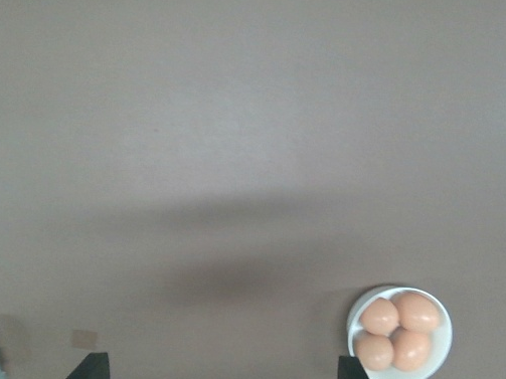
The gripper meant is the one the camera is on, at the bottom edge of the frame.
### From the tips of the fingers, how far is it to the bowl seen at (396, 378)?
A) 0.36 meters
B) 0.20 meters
A

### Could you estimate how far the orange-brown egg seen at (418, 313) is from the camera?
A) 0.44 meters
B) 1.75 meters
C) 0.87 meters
A

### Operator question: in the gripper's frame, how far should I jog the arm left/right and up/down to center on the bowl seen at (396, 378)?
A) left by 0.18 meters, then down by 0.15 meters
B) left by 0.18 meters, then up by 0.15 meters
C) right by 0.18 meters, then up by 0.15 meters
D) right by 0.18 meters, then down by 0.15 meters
D

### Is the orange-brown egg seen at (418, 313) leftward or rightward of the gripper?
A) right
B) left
A

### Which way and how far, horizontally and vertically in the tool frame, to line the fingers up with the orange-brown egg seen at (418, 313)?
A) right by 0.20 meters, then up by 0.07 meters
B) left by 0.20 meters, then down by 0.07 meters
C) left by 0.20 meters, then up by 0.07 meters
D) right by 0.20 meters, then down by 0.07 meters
D

